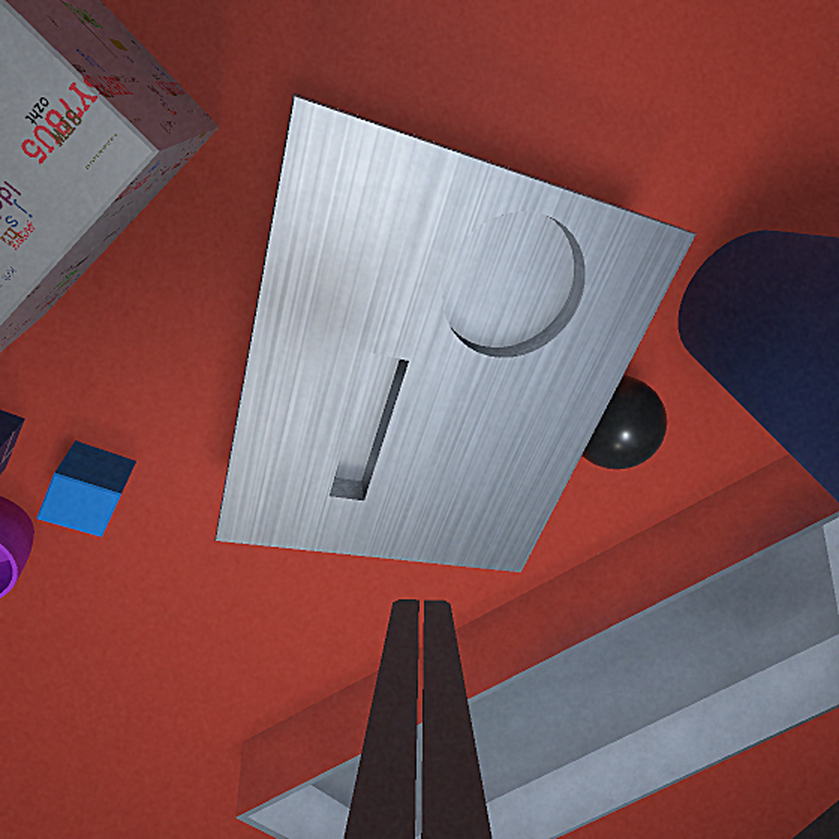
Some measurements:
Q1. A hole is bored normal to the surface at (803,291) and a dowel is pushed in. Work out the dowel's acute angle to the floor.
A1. approx. 7 degrees

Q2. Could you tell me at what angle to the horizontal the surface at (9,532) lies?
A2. approx. 87 degrees

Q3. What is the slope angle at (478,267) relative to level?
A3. approx. 0 degrees

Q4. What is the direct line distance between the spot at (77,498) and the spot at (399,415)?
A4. approx. 5 in

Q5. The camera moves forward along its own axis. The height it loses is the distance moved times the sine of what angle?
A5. approx. 58 degrees

